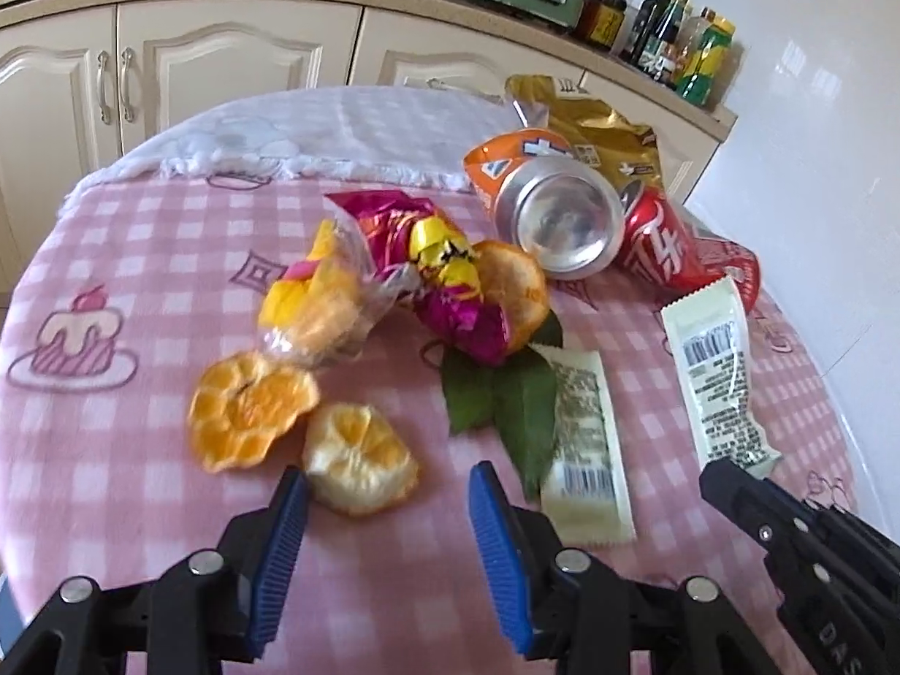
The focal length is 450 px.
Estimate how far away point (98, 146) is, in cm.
64.0
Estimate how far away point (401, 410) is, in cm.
15.2
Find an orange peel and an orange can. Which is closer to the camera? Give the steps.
Orange peel: at (360, 459), depth ≈ 12.7 cm
Orange can: at (550, 203), depth ≈ 18.1 cm
Comparison: 12.7 < 18.1
Closer: orange peel
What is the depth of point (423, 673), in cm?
9.9
